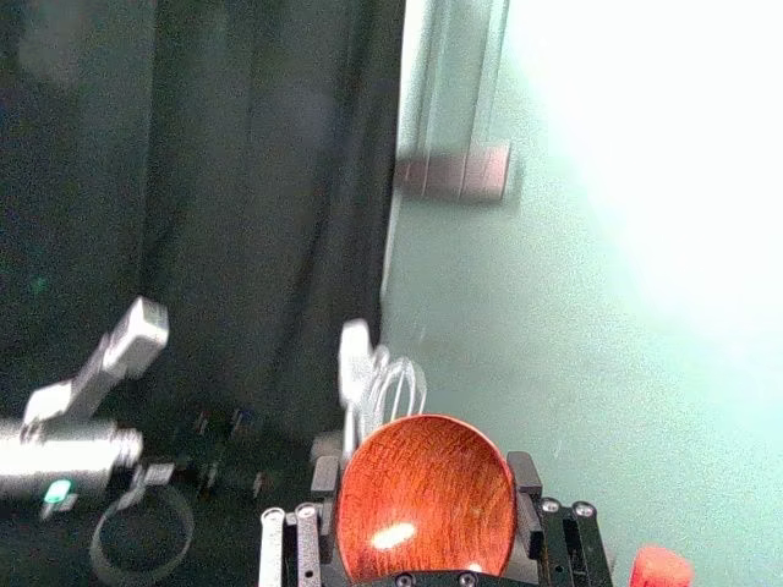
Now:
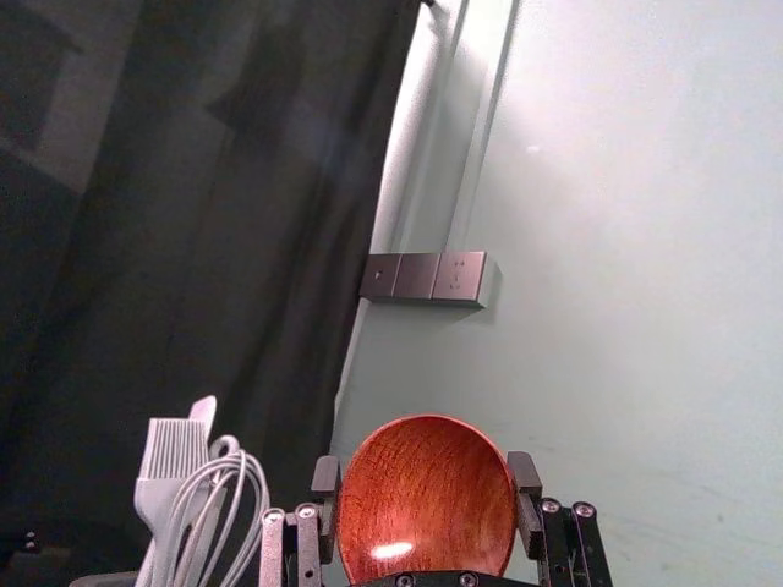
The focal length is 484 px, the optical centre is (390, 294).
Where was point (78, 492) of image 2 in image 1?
[196, 374]
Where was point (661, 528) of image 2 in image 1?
[650, 366]
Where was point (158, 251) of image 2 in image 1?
[218, 172]
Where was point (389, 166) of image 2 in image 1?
[407, 53]
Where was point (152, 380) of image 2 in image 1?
[233, 284]
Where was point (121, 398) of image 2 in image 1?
[213, 300]
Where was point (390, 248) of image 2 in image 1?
[418, 142]
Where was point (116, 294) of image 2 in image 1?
[192, 215]
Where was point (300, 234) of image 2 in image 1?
[334, 136]
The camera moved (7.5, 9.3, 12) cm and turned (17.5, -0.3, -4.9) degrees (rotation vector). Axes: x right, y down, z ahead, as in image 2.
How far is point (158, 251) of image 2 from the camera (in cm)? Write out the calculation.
Match in image 1: (218, 172)
Lens distortion: small
Without the rotation = (218, 172) rotated by (-17.5, 0.3, 4.9) degrees = (231, 309)
Shift in x = 231 - 158 = 73 px
Pixels from centre = 231 - 390 = -159 px
Depth = (focal length * move right - pixels from centre * move ahead) / shift = (484 * 7.5 - (-159) * 12) / 73 = (3630 - (-1908)) / 73 = 5538 / 73 = 75.9 cm
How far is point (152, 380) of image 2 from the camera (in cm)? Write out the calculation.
Match in image 1: (233, 284)
Lens distortion: small
Without the rotation = (233, 284) rotated by (-17.5, 0.3, 4.9) degrees = (225, 421)
Shift in x = 225 - 152 = 73 px
Pixels from centre = 225 - 390 = -165 px
Depth = (focal length * move right - pixels from centre * move ahead) / shift = (484 * 7.5 - (-165) * 12) / 73 = (3630 - (-1980)) / 73 = 5610 / 73 = 76.8 cm
